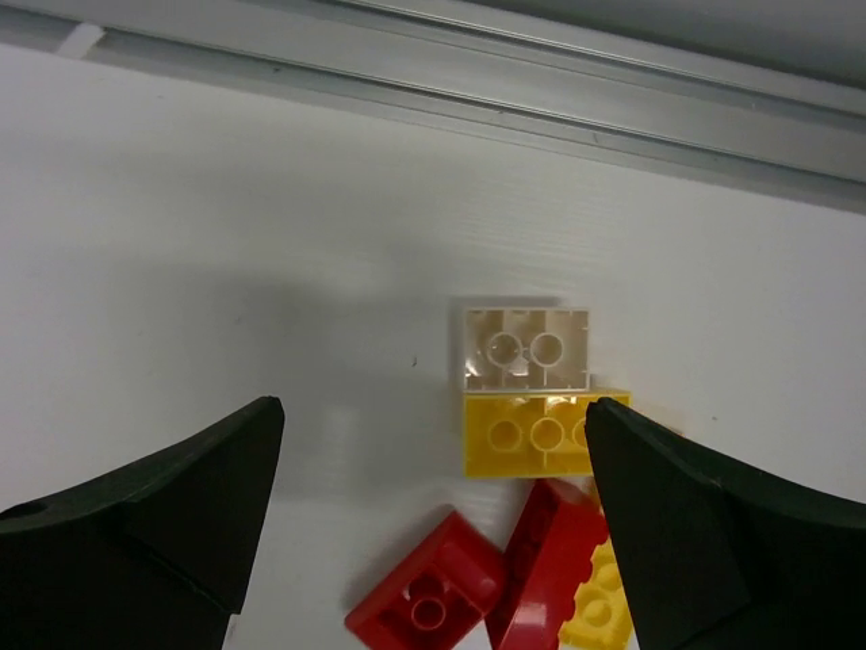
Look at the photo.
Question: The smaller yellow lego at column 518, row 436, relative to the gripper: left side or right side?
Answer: right

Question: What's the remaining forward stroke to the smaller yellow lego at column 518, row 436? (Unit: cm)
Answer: 1.9 cm

